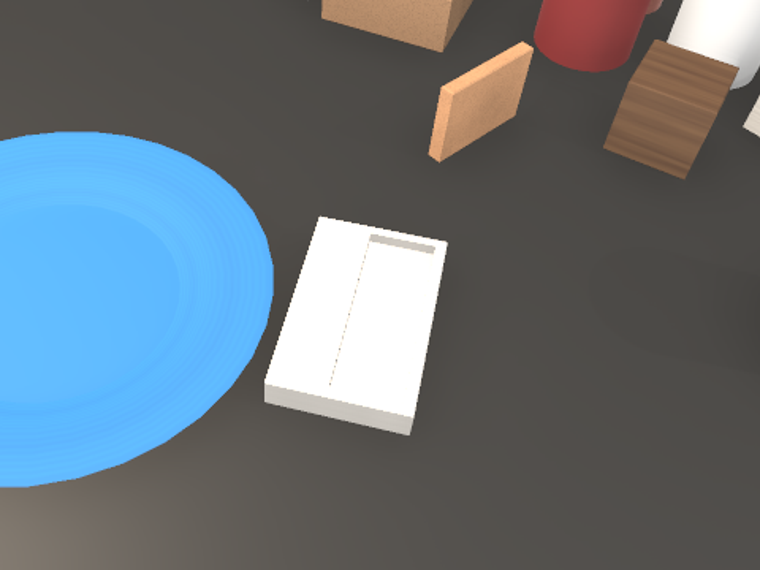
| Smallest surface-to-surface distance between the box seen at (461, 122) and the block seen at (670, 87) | 2.2 inches |
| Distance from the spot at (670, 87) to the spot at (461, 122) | 4.5 inches |
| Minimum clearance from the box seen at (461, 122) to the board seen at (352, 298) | 3.0 inches |
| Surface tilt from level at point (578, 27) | 90° |
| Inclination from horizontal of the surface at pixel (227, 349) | 11° |
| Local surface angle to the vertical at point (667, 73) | 90° |
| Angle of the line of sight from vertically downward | 40° |
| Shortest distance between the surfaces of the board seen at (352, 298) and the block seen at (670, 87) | 5.6 inches |
